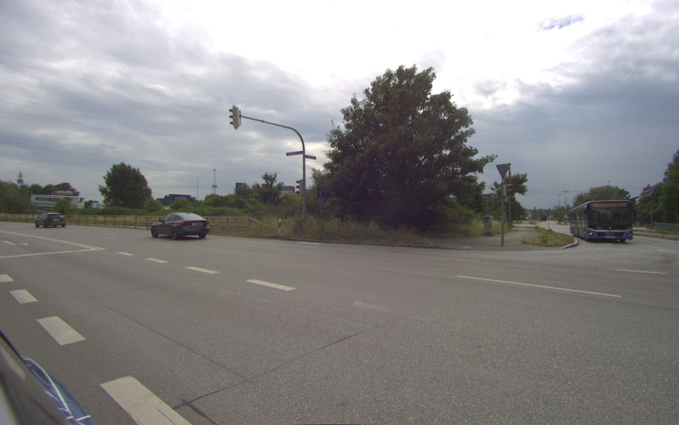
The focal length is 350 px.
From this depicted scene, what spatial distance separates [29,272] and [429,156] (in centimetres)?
1865

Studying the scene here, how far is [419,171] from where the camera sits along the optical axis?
19.4 m

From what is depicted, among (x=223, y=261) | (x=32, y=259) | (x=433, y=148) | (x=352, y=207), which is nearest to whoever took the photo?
(x=223, y=261)

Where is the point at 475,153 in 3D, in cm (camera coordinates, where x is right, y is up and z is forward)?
(770, 309, 1924)

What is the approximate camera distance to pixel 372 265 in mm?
9886

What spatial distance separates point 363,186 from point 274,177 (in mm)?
39659

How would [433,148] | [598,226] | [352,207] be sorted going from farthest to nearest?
[598,226], [352,207], [433,148]

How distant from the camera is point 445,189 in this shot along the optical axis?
18.1 metres

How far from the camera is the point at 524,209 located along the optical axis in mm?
51713

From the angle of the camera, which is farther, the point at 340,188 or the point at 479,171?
the point at 340,188

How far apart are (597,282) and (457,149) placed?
12.8 metres

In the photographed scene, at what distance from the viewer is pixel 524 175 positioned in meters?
52.3

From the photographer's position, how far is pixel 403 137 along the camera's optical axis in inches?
759

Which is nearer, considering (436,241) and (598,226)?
(436,241)

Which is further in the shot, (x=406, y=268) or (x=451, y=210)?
(x=451, y=210)

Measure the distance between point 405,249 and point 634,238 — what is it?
19.3 meters

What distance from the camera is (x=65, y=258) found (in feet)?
39.4

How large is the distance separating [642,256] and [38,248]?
25.2 m

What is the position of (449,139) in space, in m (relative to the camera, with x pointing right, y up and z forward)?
(7.29, 4.42, 22.30)

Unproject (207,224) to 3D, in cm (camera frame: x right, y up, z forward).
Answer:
(-672, -68, 1877)

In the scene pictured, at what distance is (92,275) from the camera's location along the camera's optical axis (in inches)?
338

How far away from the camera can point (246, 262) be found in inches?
415

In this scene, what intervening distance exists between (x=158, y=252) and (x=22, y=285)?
629 cm
